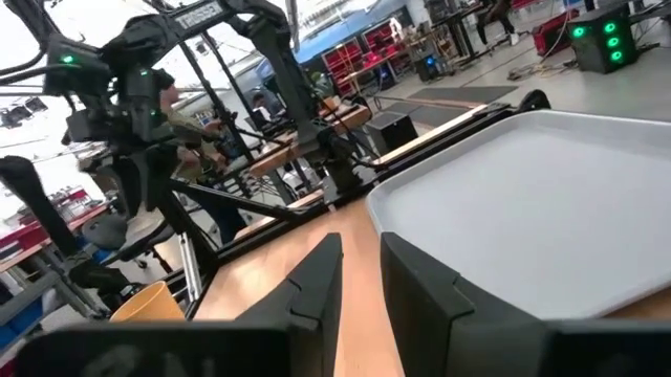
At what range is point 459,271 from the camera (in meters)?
0.368

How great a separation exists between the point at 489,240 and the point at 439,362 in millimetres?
363

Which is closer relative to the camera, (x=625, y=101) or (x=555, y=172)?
(x=555, y=172)

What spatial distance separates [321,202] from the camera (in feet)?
2.431

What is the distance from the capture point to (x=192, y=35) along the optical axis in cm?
54.1

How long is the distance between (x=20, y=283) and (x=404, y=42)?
5464 millimetres

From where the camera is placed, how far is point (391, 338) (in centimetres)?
32.9

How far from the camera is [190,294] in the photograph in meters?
0.658

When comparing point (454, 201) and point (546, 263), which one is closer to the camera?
point (546, 263)

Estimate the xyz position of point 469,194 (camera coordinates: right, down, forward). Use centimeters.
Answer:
(20.0, 0.8, 50.7)

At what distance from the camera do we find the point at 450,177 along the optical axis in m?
0.589

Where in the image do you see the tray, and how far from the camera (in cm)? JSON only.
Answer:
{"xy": [545, 209], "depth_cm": 38.9}

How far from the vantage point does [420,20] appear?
17.025 feet

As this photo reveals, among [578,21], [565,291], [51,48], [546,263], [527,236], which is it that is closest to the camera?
[565,291]

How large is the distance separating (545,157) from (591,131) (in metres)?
0.072

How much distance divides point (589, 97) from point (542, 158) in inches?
114.44

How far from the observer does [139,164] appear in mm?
456

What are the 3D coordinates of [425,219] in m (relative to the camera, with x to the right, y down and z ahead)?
(0.133, 0.045, 0.503)
